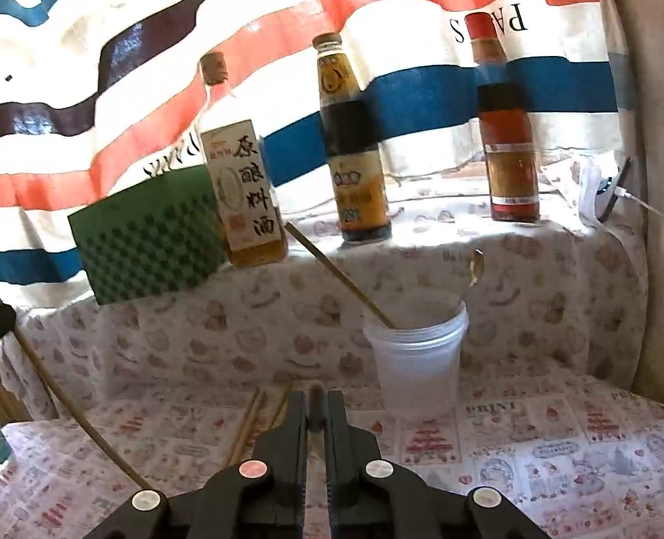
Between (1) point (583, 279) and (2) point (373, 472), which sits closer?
(2) point (373, 472)

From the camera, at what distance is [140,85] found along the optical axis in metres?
0.365

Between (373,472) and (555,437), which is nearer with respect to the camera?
(373,472)

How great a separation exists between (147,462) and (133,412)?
0.120 m

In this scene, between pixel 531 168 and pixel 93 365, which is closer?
pixel 531 168

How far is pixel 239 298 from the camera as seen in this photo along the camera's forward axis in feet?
1.244

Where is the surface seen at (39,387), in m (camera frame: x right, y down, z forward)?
(-0.581, 0.214, 0.478)

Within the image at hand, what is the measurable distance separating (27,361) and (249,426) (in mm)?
514

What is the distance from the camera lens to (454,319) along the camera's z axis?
0.895 ft

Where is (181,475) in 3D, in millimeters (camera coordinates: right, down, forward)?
(-144, 195, 268)

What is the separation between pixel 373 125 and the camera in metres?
0.349

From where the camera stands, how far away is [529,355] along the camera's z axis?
1.170 feet

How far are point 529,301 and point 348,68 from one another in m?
0.318

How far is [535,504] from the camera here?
0.584ft

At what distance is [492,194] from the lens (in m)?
0.370

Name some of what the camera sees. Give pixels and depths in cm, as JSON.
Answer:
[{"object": "printed tablecloth", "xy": [569, 467], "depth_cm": 19.7}, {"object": "white plastic cup", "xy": [416, 371], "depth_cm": 28.1}]

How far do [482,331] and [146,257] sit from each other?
386mm

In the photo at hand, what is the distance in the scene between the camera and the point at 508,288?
339 millimetres
